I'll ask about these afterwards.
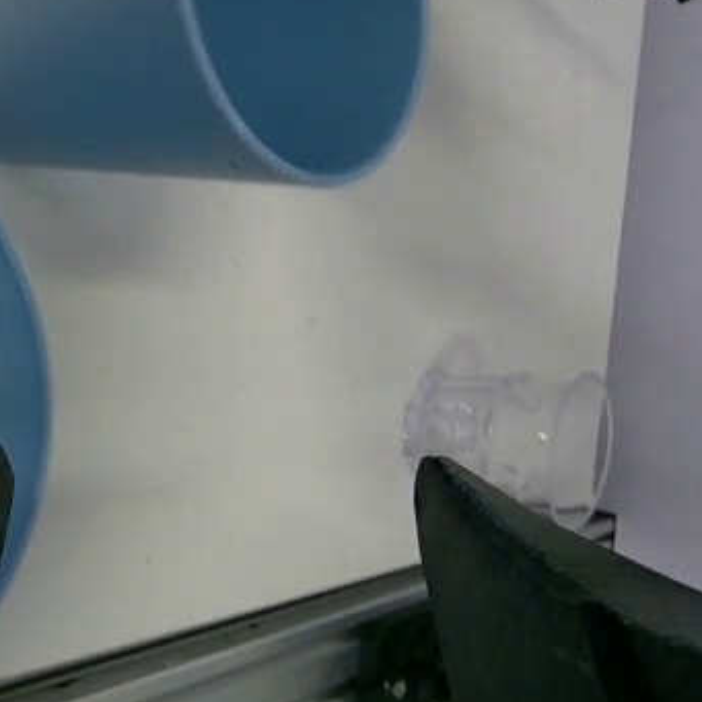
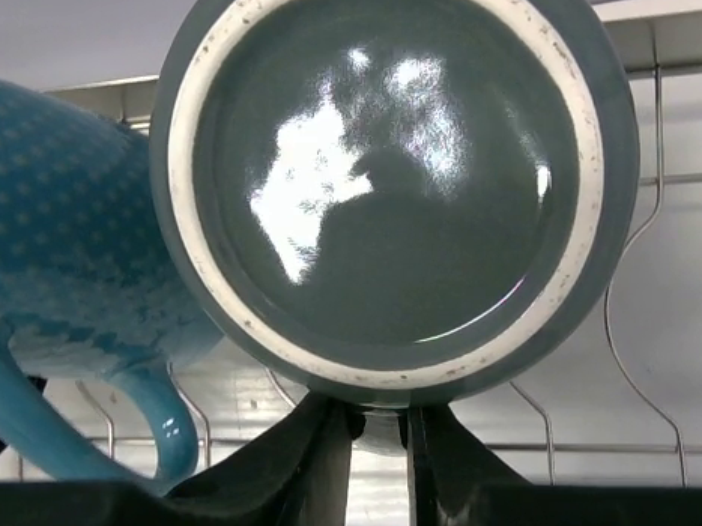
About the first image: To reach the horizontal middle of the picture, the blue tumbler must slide right.
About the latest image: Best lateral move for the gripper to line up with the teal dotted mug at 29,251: left.
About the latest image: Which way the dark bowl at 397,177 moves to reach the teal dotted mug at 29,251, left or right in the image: left.
